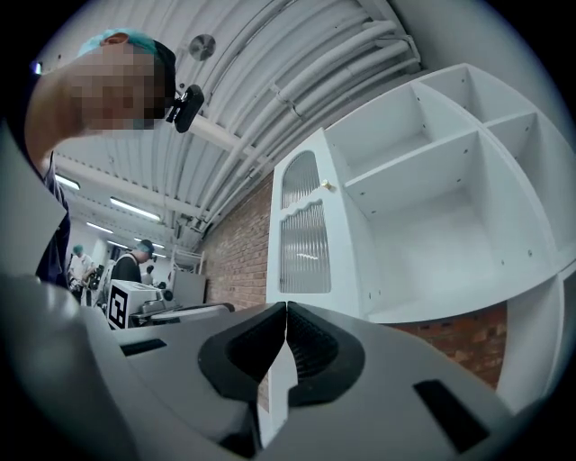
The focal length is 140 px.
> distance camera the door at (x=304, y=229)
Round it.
approx. 39 centimetres
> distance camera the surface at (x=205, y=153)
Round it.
approx. 150 centimetres
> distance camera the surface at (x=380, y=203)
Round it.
approx. 39 centimetres
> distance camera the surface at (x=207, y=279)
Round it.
approx. 205 centimetres
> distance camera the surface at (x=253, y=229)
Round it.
approx. 133 centimetres
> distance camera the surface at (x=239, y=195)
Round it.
approx. 180 centimetres
